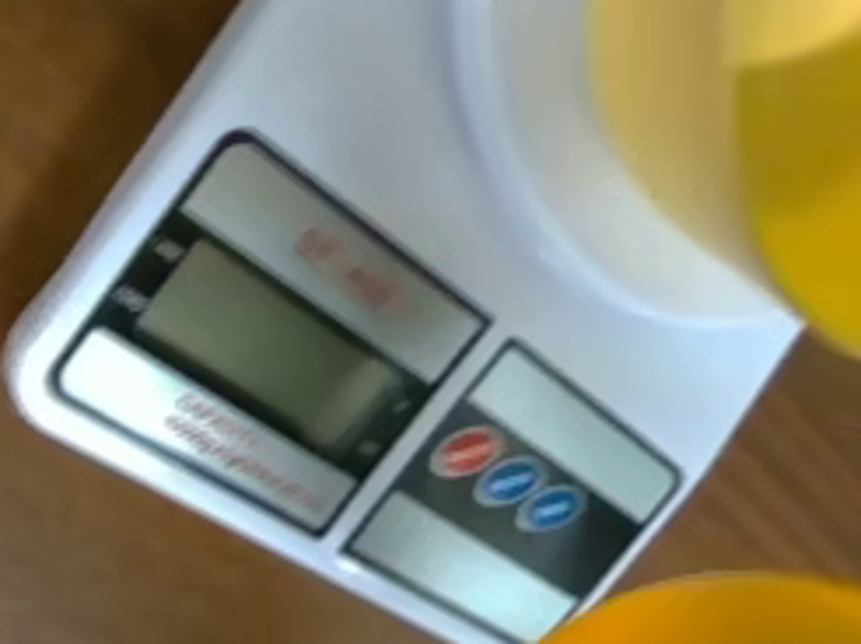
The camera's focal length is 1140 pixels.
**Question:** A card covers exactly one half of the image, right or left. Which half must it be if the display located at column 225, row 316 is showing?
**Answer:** right

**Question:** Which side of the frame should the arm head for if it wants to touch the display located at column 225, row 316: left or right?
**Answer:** left

